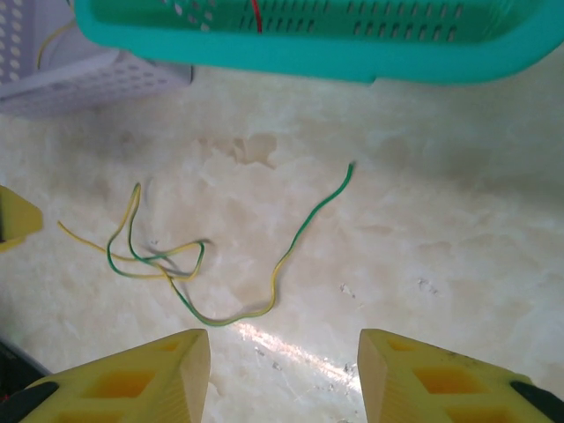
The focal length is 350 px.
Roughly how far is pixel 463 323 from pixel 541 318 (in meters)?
0.040

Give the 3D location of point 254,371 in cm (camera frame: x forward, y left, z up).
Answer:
(26.7, 2.2, -12.1)

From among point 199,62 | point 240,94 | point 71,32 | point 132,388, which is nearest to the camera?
point 132,388

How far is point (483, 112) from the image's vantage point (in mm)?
211

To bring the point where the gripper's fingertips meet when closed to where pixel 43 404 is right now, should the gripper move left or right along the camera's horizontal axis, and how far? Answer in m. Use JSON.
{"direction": "left", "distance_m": 0.041}

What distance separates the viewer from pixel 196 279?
29.4cm

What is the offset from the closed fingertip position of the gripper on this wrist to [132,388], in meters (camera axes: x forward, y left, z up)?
(-0.021, 0.032, -0.001)

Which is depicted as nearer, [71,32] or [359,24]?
[359,24]

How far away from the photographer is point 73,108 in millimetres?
364

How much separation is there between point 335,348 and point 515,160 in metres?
0.165

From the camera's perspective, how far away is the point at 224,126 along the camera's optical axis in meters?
0.290

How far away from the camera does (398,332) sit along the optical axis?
8.85 inches

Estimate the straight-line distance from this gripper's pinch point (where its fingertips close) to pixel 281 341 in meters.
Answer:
0.176

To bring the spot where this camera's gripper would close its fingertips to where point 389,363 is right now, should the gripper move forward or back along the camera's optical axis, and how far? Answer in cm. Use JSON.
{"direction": "back", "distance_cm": 2.3}

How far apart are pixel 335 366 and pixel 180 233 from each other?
167 millimetres

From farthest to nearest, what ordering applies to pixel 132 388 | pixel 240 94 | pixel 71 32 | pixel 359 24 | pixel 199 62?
1. pixel 71 32
2. pixel 240 94
3. pixel 359 24
4. pixel 199 62
5. pixel 132 388

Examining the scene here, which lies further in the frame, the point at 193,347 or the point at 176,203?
the point at 176,203

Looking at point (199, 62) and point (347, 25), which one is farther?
point (347, 25)

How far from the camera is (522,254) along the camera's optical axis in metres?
0.199

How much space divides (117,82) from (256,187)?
148mm

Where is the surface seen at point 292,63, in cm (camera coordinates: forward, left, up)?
(15.2, -0.4, 6.6)

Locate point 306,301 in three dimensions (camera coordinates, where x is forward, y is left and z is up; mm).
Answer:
(252, -17, -63)

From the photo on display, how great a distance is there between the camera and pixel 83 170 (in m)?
0.363

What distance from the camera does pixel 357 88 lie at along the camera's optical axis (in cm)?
24.4

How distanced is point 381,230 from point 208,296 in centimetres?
15.1

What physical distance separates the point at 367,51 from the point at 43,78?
0.254 metres

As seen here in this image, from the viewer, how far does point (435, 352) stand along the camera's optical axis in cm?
7.5
